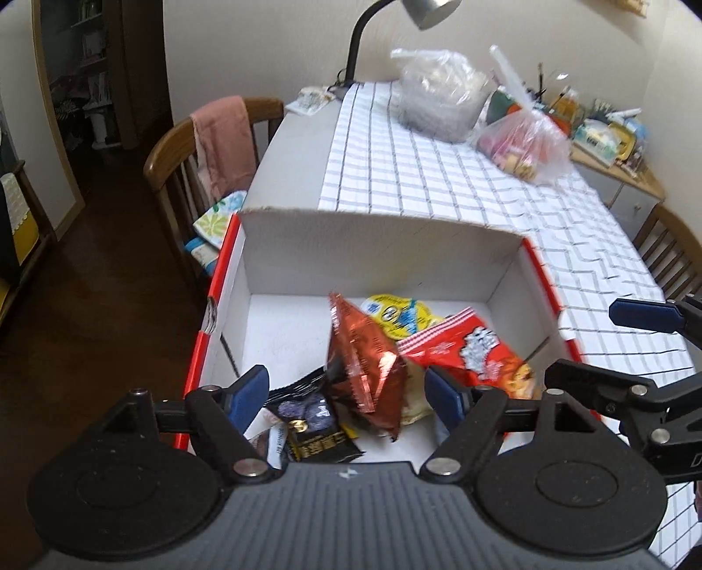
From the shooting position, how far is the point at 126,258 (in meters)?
1.284

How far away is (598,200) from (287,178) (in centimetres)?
74.6

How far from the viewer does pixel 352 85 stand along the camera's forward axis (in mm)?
788

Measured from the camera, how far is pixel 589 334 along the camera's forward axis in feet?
1.169

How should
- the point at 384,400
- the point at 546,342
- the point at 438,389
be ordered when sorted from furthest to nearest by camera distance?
the point at 546,342 → the point at 384,400 → the point at 438,389

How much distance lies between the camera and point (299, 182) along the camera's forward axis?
493 millimetres

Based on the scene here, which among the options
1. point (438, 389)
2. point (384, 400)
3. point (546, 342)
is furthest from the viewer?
point (546, 342)

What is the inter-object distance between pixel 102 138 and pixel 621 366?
3.443 meters

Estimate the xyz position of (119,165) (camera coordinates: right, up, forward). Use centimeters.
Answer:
(-167.0, 92.4, 184.9)

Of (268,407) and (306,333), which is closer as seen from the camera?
(268,407)

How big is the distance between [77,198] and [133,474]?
2.230m

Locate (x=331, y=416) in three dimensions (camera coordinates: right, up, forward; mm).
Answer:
(-11, -88, 219)

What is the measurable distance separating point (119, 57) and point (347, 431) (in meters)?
2.735

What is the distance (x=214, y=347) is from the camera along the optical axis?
20.5cm

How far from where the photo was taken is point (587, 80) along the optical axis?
778mm

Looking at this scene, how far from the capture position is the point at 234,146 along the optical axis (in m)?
0.701

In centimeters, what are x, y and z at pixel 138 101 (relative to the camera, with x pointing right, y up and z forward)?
(-161.9, 148.0, 184.3)

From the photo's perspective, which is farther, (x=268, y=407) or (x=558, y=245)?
(x=558, y=245)

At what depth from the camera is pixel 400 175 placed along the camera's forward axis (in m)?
0.539

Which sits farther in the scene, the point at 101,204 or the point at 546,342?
the point at 101,204

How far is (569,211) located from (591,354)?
1.212 feet

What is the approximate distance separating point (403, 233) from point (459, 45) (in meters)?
0.933

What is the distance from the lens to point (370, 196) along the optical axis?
0.485 m
